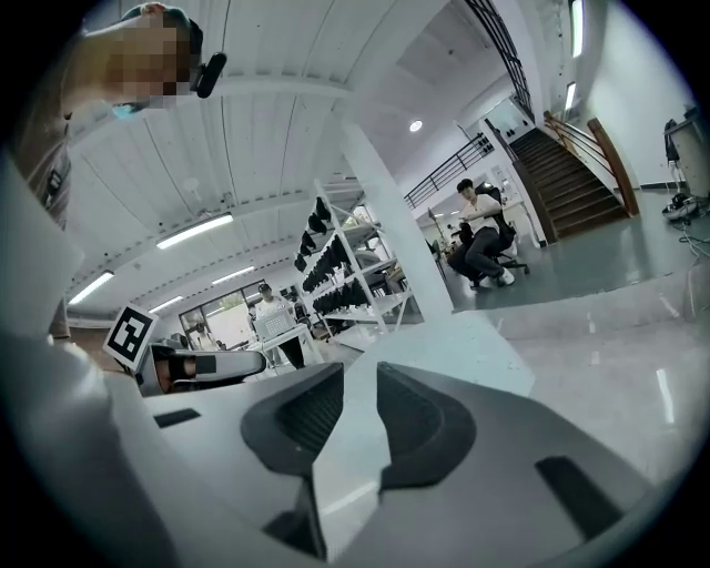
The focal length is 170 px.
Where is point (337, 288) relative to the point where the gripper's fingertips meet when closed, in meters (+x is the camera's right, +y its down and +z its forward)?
(-0.247, 0.037, 1.756)

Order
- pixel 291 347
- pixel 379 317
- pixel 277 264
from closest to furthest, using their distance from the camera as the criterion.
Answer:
pixel 379 317 < pixel 291 347 < pixel 277 264

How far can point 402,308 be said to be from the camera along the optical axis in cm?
155.0

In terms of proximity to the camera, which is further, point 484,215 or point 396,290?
point 396,290

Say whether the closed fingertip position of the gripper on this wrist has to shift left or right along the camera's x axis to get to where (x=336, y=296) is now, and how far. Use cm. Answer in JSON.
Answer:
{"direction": "left", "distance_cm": 26.1}

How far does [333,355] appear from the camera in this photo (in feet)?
8.836

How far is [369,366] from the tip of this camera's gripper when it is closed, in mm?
564

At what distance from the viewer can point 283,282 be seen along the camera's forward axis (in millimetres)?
4901

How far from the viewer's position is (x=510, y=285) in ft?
4.420

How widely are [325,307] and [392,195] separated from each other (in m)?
1.729

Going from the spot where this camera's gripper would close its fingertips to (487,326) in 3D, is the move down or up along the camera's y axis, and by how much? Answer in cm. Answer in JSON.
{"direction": "down", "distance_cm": 9.4}

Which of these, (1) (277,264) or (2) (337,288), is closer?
(2) (337,288)

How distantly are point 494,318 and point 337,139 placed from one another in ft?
7.952

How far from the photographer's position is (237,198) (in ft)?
6.930

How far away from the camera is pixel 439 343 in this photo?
1.704 feet

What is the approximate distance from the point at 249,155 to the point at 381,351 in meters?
2.496

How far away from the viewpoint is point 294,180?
7.913 feet

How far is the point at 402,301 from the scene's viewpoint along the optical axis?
1599 mm

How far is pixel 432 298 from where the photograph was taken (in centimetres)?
151.5

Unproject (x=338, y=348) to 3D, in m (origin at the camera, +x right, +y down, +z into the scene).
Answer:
(-0.391, 1.229, 2.902)

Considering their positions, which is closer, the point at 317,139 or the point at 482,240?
the point at 482,240

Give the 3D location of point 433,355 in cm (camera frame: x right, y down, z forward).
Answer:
(22.5, 23.2, 47.5)

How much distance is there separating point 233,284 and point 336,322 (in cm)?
336.2

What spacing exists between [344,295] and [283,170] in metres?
2.074

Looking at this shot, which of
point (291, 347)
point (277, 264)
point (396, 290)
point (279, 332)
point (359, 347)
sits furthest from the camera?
point (277, 264)

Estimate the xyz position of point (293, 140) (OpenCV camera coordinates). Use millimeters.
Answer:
(-843, -1767, 1666)

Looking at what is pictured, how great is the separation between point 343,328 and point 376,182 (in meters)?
3.280
